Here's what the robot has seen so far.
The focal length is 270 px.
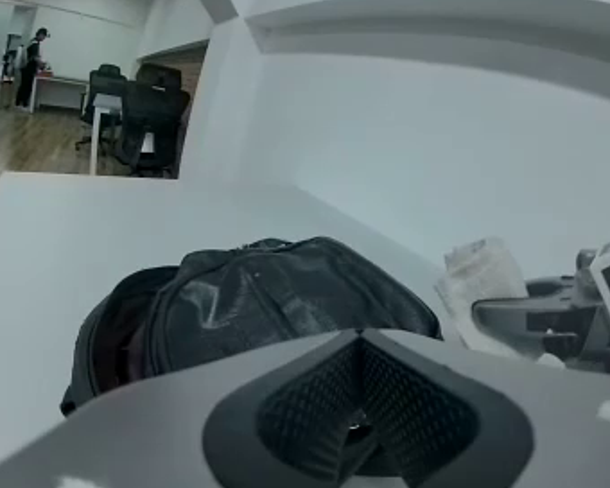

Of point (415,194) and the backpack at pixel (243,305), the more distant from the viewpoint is point (415,194).
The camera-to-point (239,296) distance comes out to 0.33 m.
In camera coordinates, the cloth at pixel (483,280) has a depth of 0.24 m.
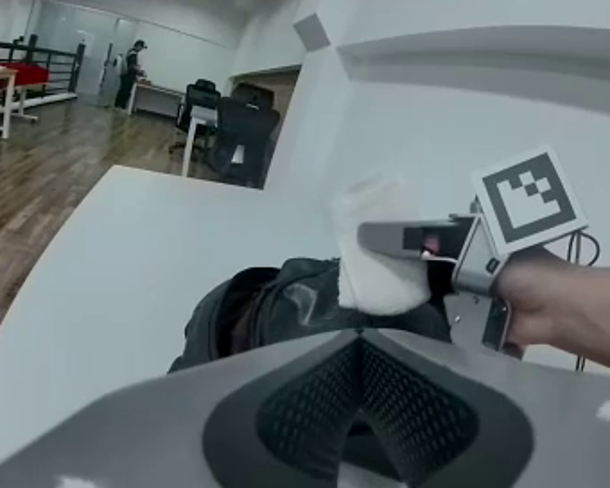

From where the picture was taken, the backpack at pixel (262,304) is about 0.34 m away.
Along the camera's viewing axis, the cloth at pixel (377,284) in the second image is 0.26 m out.
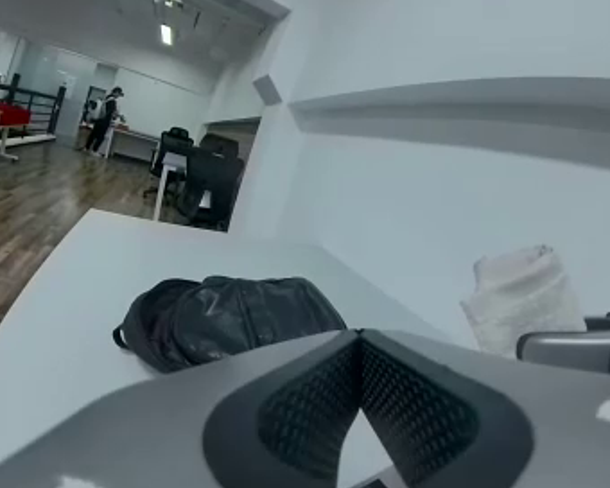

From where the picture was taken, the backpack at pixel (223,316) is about 0.50 m away.
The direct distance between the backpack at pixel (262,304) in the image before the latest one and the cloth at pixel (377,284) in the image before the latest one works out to 0.15 m.
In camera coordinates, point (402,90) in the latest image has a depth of 0.83 m.
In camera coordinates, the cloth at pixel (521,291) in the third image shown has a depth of 0.15 m.
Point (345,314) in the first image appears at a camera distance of 0.31 m.
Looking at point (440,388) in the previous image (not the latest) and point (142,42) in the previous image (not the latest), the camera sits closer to point (440,388) in the previous image (not the latest).
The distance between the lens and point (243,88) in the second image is 1.96 m.
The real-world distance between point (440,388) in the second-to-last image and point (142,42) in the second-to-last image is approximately 6.38 m.
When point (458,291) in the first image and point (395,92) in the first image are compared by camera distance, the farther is point (395,92) in the first image.
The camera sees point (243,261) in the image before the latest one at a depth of 0.52 m.
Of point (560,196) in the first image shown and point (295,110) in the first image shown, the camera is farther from point (295,110) in the first image shown.
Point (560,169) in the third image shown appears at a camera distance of 0.49 m.
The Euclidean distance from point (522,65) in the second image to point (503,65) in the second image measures 0.08 m.
